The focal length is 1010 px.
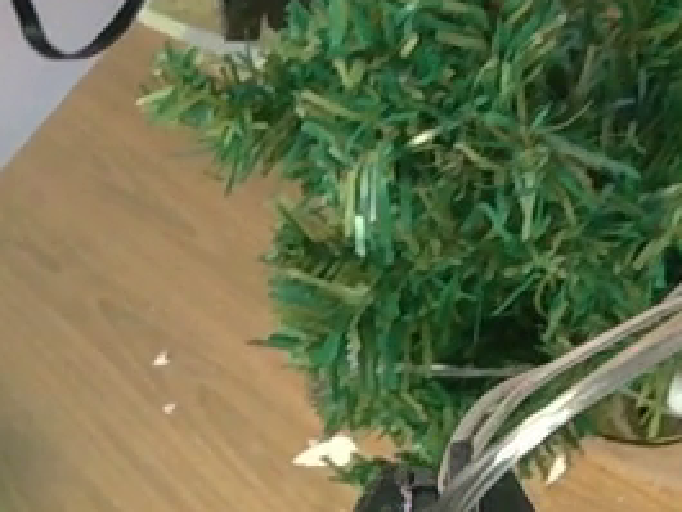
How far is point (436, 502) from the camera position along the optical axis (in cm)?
8.2

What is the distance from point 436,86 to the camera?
9.42 inches

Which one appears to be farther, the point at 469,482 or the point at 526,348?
the point at 526,348

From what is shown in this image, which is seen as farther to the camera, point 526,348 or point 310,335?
point 526,348

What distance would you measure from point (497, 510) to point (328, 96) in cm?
17.5

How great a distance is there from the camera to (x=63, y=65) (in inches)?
34.69

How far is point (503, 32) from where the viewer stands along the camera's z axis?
10.00 inches

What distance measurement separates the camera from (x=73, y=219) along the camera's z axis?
0.736 meters

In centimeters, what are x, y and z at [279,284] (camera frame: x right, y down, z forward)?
(-1.6, 0.7, 27.4)

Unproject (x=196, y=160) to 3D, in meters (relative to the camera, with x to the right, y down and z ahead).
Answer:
(-0.097, -0.066, 0.698)

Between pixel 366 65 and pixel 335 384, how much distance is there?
0.083 metres

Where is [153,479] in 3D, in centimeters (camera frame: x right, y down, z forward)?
(-10.1, 12.1, 57.3)

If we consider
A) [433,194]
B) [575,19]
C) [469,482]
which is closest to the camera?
[469,482]

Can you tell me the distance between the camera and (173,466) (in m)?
0.569

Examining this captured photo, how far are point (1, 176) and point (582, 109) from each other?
62.9 cm

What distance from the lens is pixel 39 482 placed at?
619mm

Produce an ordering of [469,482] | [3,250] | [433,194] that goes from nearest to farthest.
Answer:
[469,482] → [433,194] → [3,250]

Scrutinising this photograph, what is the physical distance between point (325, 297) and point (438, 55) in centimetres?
7.1

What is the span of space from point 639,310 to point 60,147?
633mm

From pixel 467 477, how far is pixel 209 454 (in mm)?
490

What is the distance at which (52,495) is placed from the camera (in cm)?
60.7

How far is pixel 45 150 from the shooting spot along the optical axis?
0.806 meters
